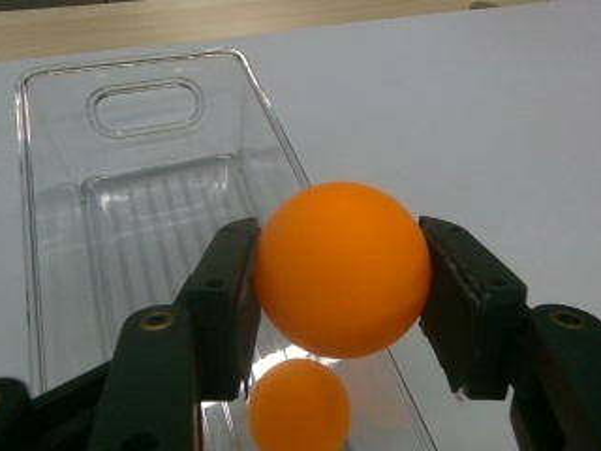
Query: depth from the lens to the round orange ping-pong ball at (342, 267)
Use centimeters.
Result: 7.1 cm
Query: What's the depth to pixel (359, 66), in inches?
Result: 12.8 in
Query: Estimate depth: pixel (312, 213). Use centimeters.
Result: 7.5 cm
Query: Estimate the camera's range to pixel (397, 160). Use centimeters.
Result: 27.6 cm
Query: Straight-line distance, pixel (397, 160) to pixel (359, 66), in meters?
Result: 0.097 m
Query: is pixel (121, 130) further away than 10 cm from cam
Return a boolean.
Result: true
